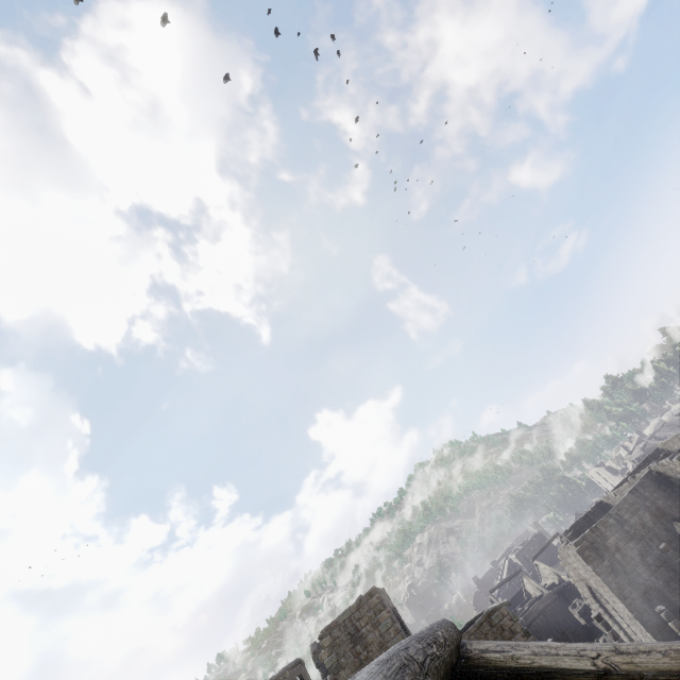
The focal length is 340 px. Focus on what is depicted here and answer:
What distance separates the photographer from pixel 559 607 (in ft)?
118

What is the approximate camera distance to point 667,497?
89.6ft

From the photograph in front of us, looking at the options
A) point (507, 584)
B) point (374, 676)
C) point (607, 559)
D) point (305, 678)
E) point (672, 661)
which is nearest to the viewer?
point (374, 676)

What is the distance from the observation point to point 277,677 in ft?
96.1

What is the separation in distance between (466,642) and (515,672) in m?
0.60

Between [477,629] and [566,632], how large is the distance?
18843 mm

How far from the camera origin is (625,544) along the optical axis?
1019 inches

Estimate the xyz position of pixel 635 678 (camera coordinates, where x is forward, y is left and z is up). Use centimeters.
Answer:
(377, -328, -376)

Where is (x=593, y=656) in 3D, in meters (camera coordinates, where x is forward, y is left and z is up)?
(3.98, -2.97, -3.70)

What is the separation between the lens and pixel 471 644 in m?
4.43

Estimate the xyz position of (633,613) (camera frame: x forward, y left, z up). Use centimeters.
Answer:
(2328, -2012, -1873)

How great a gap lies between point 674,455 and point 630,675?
32.9 metres

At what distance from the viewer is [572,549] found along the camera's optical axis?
26.6 metres

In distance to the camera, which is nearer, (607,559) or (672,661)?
(672,661)

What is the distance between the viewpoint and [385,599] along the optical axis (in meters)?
21.7

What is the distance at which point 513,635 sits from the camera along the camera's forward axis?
1908 cm

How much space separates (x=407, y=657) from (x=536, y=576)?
223ft

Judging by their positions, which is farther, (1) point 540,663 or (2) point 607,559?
(2) point 607,559

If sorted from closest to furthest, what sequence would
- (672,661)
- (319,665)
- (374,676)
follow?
(374,676) → (672,661) → (319,665)

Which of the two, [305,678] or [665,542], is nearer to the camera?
[665,542]

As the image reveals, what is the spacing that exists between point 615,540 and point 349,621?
2149cm

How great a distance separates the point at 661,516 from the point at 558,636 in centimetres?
1424

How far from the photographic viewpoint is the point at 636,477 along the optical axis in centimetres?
3053
